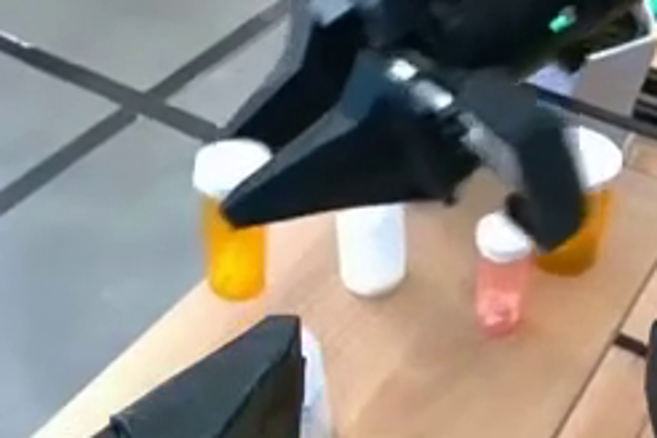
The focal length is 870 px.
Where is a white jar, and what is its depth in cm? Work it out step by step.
Location: (364, 252)
Edges: (337, 249), (404, 249)
Apparent size = 404 - 337 = 67 px
Actual size: about 3.4 cm
Distance = focal length * actual size / apparent size = 870 * 3.4 / 67 = 44.1 cm
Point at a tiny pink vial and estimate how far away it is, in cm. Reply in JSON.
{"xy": [506, 273], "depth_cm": 40.1}
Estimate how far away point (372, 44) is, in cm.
32.4
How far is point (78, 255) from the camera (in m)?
1.829
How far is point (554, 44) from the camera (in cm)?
32.2
